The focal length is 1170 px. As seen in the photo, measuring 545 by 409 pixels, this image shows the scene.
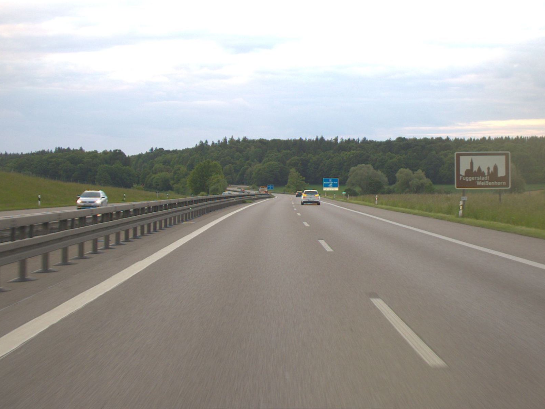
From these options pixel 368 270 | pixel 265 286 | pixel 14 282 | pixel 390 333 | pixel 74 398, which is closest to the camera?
pixel 74 398

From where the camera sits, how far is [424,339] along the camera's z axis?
38.6 ft

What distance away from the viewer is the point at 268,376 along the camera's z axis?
9.32 m

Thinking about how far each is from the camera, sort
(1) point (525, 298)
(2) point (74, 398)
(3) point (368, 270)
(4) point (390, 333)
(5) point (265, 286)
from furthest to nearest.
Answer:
(3) point (368, 270), (5) point (265, 286), (1) point (525, 298), (4) point (390, 333), (2) point (74, 398)

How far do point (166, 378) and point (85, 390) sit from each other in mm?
770

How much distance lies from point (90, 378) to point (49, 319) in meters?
4.12

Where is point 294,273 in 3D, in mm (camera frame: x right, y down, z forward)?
(390, 1212, 20584)

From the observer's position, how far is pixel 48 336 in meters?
11.8

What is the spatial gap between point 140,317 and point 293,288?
429cm

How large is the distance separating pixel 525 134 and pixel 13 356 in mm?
55332

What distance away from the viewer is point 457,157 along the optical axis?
6373 centimetres

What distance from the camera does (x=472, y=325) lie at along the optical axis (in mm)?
13038

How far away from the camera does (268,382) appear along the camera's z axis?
912 centimetres

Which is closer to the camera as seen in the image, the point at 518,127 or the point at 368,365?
the point at 368,365

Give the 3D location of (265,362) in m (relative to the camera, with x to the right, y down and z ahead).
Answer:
(-0.06, 1.37, 10.19)

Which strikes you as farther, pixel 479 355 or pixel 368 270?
pixel 368 270

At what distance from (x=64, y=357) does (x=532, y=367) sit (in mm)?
4090

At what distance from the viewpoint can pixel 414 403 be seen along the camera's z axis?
8.29 m

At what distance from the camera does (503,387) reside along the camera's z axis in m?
8.97

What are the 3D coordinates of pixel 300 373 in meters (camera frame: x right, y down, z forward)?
(0.23, 1.39, 9.63)

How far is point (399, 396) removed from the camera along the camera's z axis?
8.58m

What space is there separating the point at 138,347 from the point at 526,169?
2139 inches

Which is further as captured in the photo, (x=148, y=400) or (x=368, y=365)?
(x=368, y=365)
